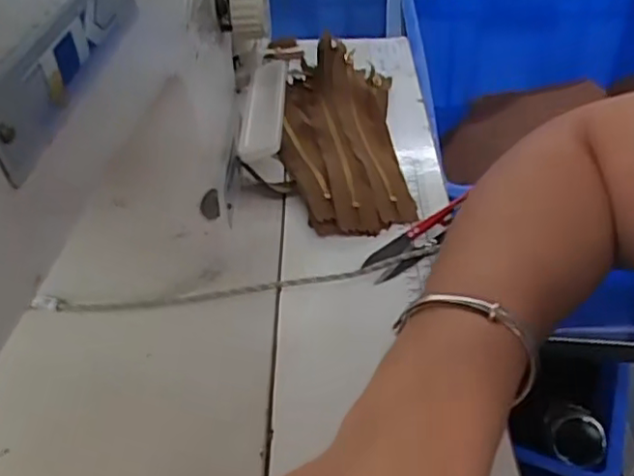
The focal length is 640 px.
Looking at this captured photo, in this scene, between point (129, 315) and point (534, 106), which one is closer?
point (129, 315)

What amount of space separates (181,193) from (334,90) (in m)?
0.203

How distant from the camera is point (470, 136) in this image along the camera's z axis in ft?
2.811

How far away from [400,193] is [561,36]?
0.625 m

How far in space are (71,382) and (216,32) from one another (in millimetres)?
204

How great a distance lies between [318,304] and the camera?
367 mm

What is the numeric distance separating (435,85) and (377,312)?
672 millimetres

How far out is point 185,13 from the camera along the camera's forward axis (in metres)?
0.299

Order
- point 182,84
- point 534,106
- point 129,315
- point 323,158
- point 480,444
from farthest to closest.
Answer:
point 534,106 → point 323,158 → point 129,315 → point 182,84 → point 480,444

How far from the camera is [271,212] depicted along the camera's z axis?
43.0 cm

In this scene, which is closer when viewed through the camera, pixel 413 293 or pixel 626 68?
pixel 413 293

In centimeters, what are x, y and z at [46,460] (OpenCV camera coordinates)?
(-12.2, 10.1, 29.8)

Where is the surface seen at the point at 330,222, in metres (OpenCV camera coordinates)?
(0.008, -0.010, 0.403)

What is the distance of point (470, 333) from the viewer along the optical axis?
0.819ft

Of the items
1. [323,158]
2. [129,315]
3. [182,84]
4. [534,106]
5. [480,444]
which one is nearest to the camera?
[480,444]

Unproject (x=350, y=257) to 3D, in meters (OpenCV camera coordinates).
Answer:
(0.020, 0.012, 0.393)

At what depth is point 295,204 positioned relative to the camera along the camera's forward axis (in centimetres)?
42.5

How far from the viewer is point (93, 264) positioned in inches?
13.46

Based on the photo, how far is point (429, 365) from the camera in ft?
0.781

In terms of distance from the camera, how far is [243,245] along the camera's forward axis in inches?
15.66

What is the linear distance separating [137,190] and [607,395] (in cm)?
64.7

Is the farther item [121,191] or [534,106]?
[534,106]

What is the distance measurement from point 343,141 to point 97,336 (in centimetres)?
20.8
